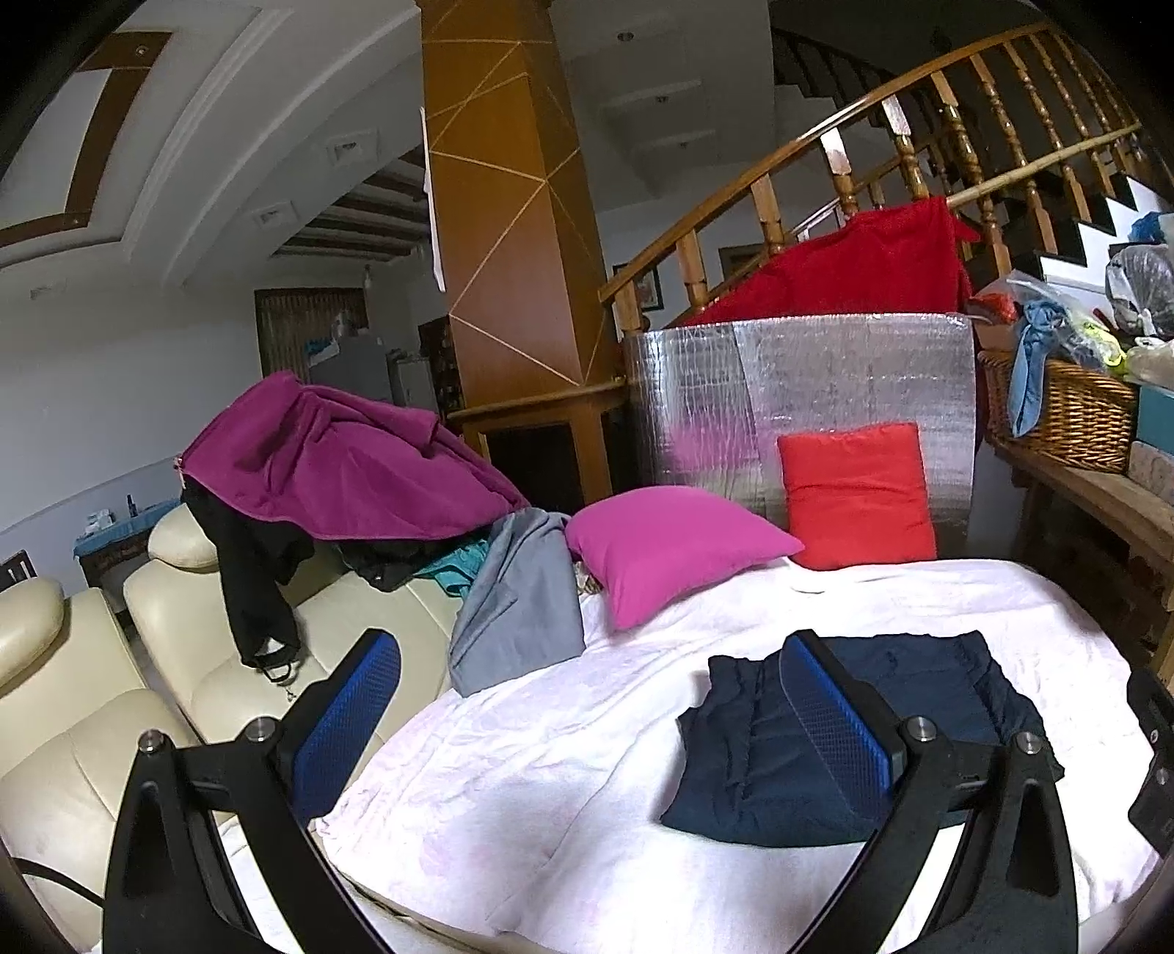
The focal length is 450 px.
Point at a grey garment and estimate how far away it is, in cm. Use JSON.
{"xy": [519, 621], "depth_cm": 85.0}
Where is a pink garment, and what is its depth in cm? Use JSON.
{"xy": [340, 465], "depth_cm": 70.6}
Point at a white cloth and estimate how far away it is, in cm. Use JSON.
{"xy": [511, 809], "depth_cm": 49.0}
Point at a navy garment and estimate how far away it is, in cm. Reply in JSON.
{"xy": [756, 783], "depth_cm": 40.4}
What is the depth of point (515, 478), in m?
1.288
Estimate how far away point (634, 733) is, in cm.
59.9
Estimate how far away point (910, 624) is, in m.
0.658
